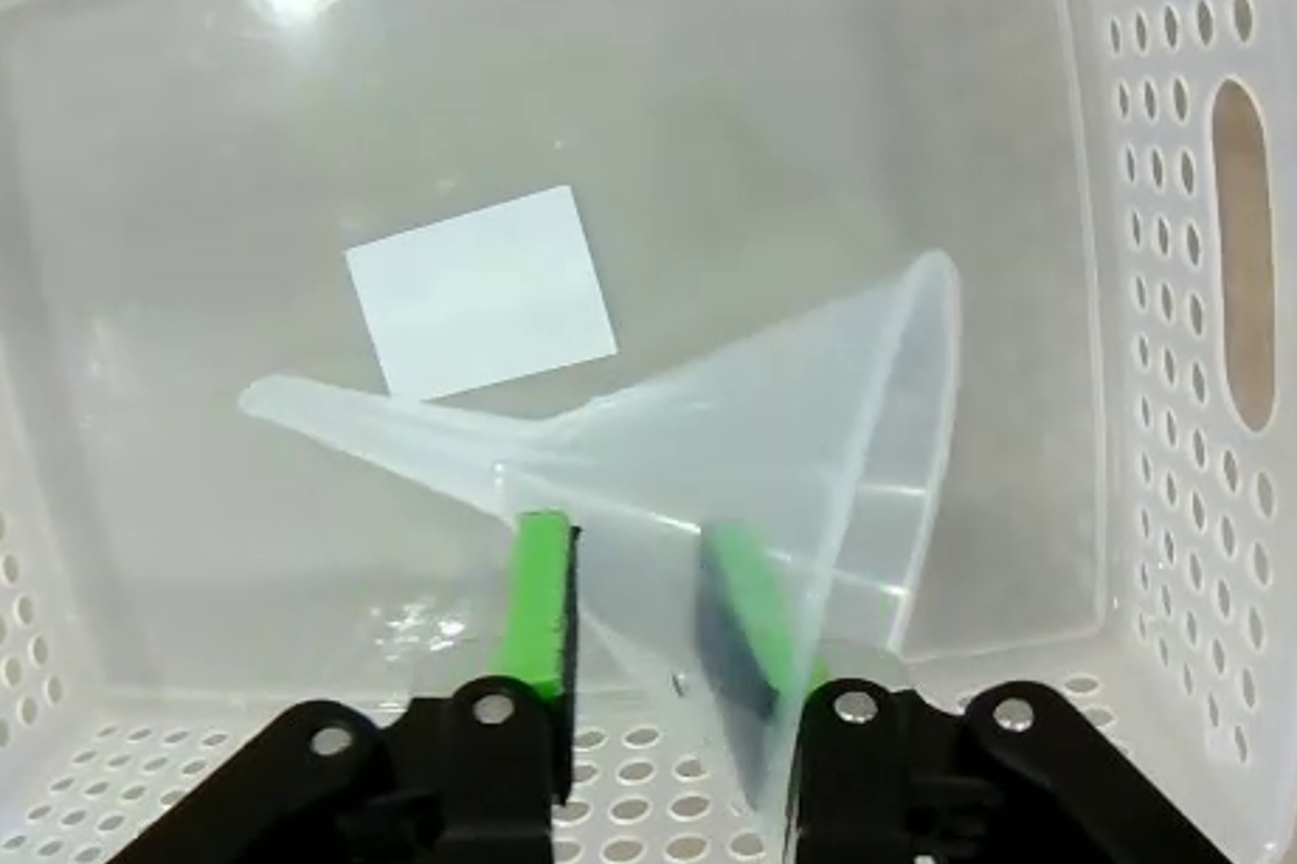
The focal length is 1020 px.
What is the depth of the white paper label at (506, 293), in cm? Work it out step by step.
Real size ≈ 5.1 cm
Edges: (370, 334), (594, 268)
Size in pixels = sqrt((594 - 370)^2 + (334 - 268)^2) = 234 px
Depth = focal length * real size / size in pixels = 1020 * 5.1 / 234 = 22.2 cm
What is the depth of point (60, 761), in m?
0.220
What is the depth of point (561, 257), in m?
0.208
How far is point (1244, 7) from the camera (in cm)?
12.5
